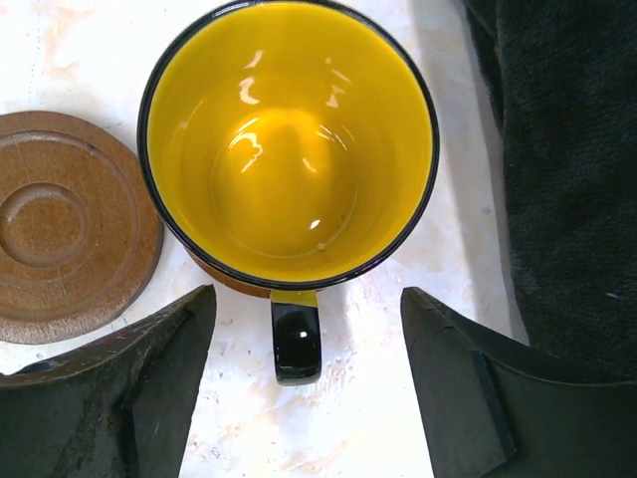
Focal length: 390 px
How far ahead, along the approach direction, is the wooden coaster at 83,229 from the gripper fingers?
Close to 4 cm.

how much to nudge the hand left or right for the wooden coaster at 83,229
Something like 11 cm to the left.

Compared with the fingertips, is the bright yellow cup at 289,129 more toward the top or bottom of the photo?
The bright yellow cup at 289,129 is closer to the top edge than the fingertips.

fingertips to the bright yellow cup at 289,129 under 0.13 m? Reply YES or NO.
YES

